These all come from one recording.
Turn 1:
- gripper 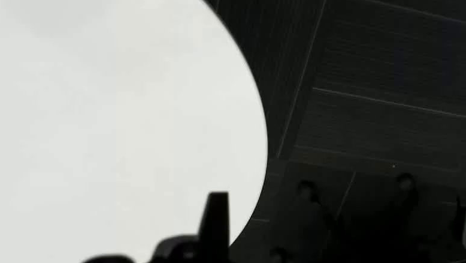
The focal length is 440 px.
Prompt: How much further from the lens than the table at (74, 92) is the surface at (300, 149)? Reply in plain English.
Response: 1.014 m more distance.

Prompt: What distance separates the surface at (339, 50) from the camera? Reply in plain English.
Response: The depth is 1.360 m.

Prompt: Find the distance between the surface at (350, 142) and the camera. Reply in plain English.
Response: Close to 1.542 m.

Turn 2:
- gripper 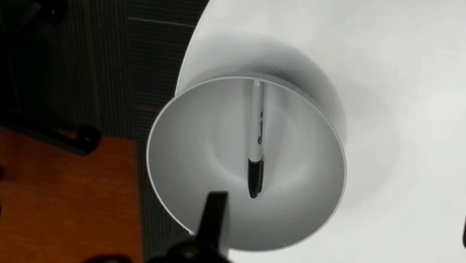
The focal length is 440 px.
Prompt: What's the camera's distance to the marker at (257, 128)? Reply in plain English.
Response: Close to 0.395 m.

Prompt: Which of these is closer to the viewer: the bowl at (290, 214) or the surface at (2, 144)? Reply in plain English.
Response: The bowl at (290, 214) is the nearer one.

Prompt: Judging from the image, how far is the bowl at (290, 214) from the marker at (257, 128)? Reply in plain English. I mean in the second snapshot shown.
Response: Straight line: 0.094 m.

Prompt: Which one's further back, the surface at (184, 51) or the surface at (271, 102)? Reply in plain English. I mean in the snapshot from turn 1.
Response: It would be the surface at (271, 102).

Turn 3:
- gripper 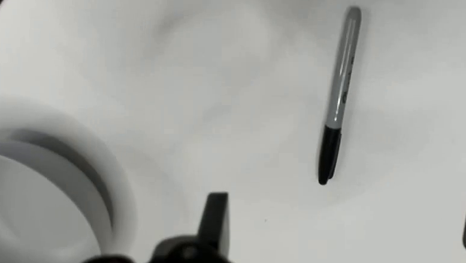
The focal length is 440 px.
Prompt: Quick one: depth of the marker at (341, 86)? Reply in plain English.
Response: The camera is 0.324 m from the marker at (341, 86).

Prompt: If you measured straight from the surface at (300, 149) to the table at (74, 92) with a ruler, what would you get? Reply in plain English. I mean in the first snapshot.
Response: I'd say 1.105 m.

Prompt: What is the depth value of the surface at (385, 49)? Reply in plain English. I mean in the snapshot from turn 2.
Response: Around 0.371 m.

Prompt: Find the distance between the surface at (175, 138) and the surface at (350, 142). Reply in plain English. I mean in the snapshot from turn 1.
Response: They're about 1.081 m apart.

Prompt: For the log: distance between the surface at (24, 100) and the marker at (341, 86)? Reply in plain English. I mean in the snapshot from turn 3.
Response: Around 0.259 m.

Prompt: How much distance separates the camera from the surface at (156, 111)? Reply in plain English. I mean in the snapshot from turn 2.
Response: Estimated at 1.286 m.

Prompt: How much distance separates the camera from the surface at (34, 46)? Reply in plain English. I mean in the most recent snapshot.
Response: 0.360 m, roughly.

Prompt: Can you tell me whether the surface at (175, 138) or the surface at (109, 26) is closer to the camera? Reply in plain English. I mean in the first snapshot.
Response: Should be the surface at (109, 26).

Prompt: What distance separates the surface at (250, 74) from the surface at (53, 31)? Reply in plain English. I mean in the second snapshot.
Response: About 1.051 m.

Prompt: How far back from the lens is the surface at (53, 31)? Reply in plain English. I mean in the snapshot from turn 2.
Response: Around 1.247 m.

